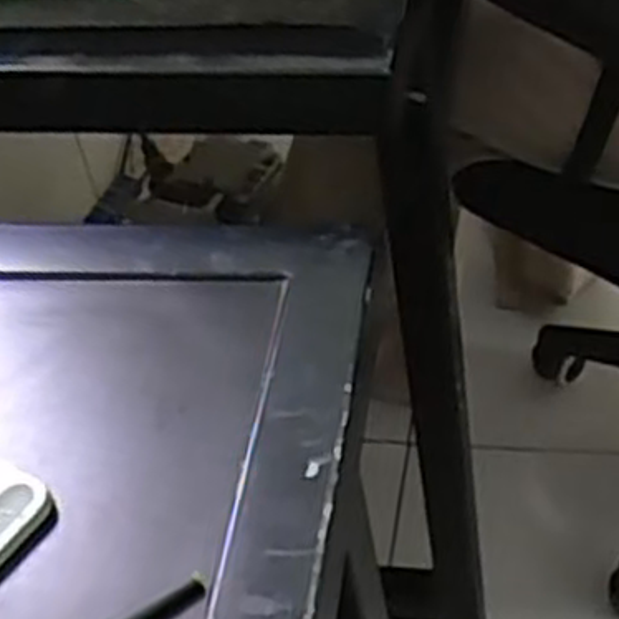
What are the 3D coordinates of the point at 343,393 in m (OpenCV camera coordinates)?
(0.012, 0.029, 0.393)

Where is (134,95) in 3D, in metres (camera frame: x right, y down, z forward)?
(-0.073, -0.091, 0.482)

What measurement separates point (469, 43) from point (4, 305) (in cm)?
48.2

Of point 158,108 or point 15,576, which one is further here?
point 158,108

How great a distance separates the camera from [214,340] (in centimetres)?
43.5

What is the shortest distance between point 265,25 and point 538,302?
0.97 metres

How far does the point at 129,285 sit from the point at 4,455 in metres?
0.09

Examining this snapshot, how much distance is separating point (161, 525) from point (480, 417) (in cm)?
92.1

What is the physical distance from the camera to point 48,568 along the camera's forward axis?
36.7cm

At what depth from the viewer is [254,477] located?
37.2 centimetres

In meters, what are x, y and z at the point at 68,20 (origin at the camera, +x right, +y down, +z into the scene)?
(-0.105, -0.127, 0.499)

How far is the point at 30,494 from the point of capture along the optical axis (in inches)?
14.92

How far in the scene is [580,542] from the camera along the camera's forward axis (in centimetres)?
120.2

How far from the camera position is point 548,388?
1.27 meters

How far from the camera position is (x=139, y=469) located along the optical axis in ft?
1.29

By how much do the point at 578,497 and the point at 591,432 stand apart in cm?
7.2

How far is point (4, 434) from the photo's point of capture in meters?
0.40

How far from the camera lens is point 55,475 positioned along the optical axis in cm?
39.0

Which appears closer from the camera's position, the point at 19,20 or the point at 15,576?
the point at 15,576

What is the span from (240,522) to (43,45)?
0.26m
